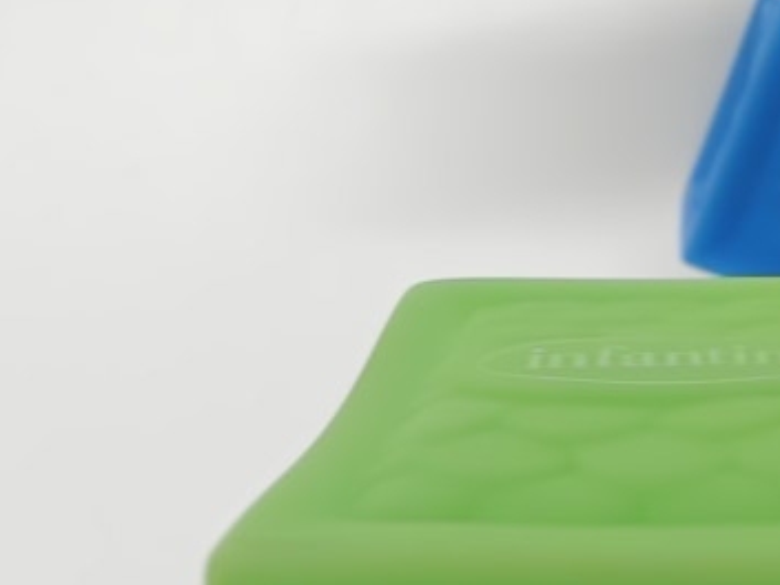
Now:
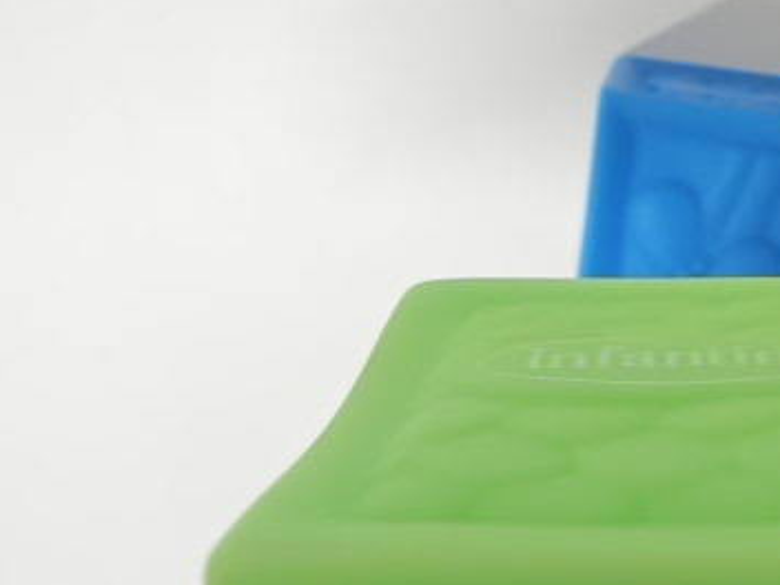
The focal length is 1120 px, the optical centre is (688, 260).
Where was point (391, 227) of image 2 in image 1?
[479, 98]
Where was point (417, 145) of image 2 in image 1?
[530, 14]
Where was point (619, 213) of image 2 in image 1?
[771, 122]
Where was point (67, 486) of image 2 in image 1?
[50, 308]
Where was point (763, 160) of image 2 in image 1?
out of view
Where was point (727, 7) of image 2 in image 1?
out of view
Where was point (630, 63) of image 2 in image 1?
out of view
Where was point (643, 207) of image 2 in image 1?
out of view
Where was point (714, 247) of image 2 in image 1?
out of view
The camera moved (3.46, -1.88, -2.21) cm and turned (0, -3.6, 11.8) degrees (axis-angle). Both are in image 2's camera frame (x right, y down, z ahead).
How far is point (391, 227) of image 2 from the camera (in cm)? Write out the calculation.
In image 1: (479, 98)
Lens distortion: small
Corrected for the turn = (479, 98) rotated by (0, 3.6, -11.8) degrees = (522, 138)
Disparity in x = 522 - 391 = 131 px
Pixels from centre = 522 - 688 = -166 px
Depth = (focal length × move right - pixels from centre × move ahead) / disparity = (1120 × 3.46 - (-166) × (-2.21)) / 131 = (3875.2 - 366.86) / 131 = 3508.34 / 131 = 26.8 cm
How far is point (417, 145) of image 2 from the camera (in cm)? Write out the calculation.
In image 1: (530, 14)
Lens distortion: small
Corrected for the turn = (530, 14) rotated by (0, 3.6, -11.8) degrees = (554, 46)
Disparity in x = 554 - 417 = 137 px
Pixels from centre = 554 - 688 = -134 px
Depth = (focal length × move right - pixels from centre × move ahead) / disparity = (1120 × 3.46 - (-134) × (-2.21)) / 137 = (3875.2 - 296.14) / 137 = 3579.06 / 137 = 26.1 cm
